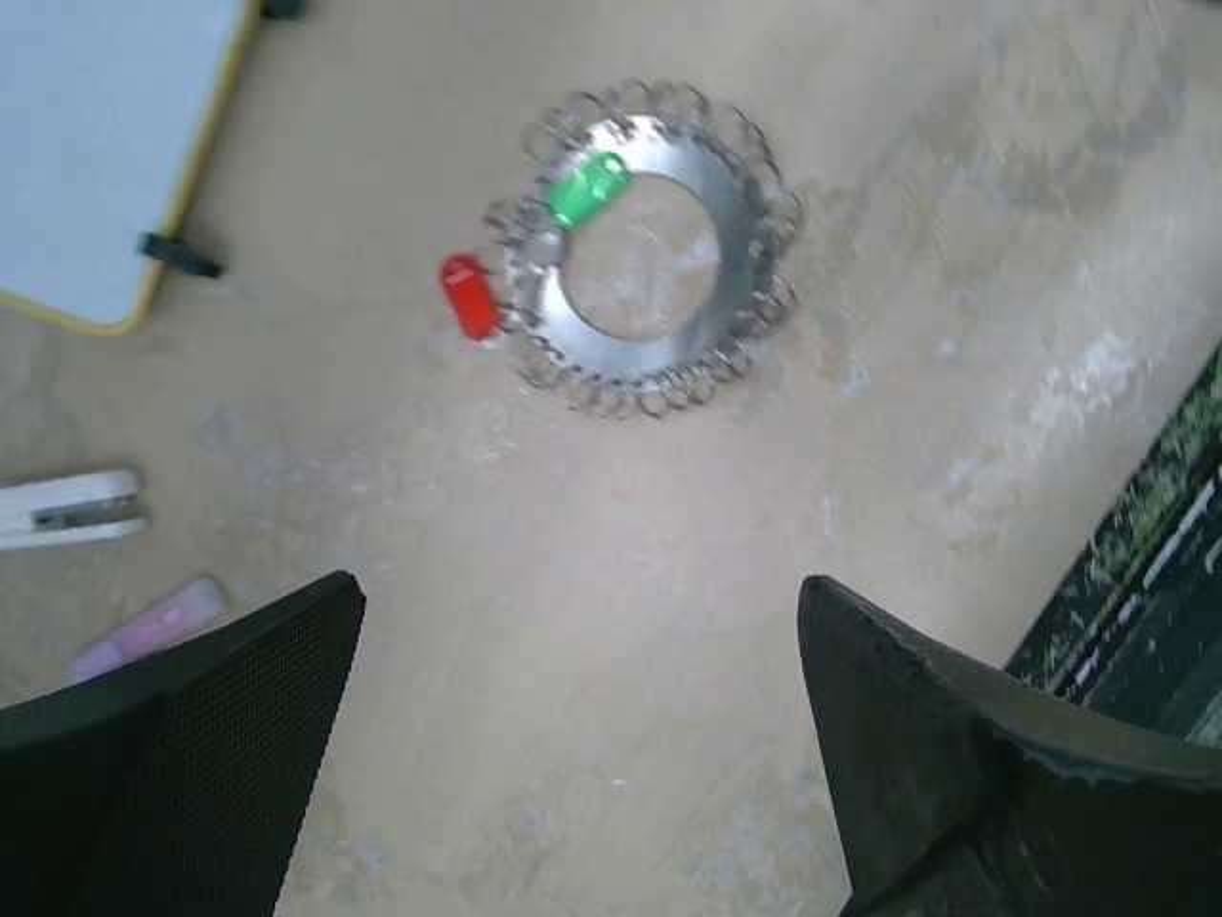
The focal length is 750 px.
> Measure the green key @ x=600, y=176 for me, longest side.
0.046 m
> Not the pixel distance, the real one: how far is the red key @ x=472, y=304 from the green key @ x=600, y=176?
0.095 m
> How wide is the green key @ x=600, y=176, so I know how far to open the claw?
0.024 m
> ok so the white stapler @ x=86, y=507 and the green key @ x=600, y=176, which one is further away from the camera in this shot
the white stapler
